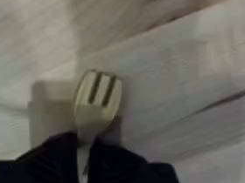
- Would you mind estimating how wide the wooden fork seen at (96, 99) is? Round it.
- 3 cm
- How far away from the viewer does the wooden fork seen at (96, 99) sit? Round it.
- 19 cm
